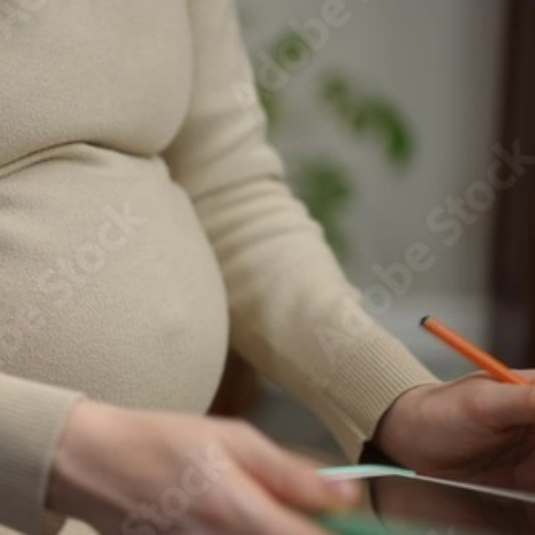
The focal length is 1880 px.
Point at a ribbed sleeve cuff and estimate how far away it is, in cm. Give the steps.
Pixel: (370, 387)
Edges: (338, 442), (399, 342)
Apparent size = √((399 − 338)² + (442 − 342)²) = 117 px
True size ≈ 7.9 cm
Distance = focal length × true size / apparent size = 1880 × 7.9 / 117 = 126.9 cm
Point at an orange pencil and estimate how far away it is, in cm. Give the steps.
Pixel: (473, 351)
Edges: (422, 319), (528, 386)
Apparent size = √((528 − 422)² + (386 − 319)²) = 125 px
True size ≈ 7.9 cm
Distance = focal length × true size / apparent size = 1880 × 7.9 / 125 = 118.8 cm
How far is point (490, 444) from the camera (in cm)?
119.0
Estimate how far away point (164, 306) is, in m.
1.177
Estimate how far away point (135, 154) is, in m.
1.244
